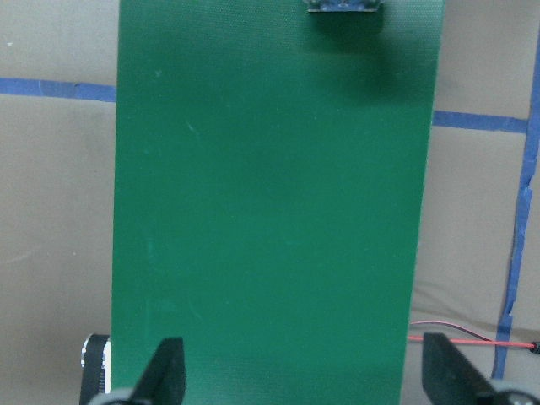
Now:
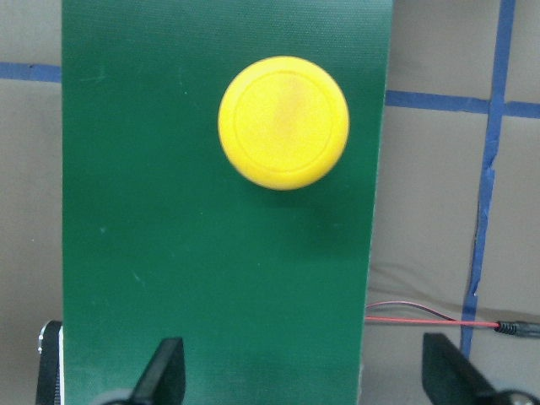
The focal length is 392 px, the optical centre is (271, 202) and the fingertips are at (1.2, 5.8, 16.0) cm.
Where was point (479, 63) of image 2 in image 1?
[518, 83]
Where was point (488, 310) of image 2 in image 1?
[523, 331]
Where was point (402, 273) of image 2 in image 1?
[436, 292]
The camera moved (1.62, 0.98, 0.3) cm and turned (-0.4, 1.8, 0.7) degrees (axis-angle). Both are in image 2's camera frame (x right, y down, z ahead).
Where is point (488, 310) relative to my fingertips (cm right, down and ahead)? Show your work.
Match in image 1: (523, 331)
Lens distortion: small, but the shift is too small to rely on once the turn is undone
Estimated depth ≈ 28.1 cm
Right of the camera = (x - centre x) · depth / focal length = (488 - 271) · 28.1 / 392 = 15.6 cm
Down from the camera = (y - centre y) · depth / focal length = (310 - 202) · 28.1 / 392 = 7.7 cm
Offset = (right, down, depth) - fingertips = (15.6, 7.7, 28.1) - (1.2, 5.8, 16.0) = (14.4, 1.9, 12.1) cm
Between the fingers? no
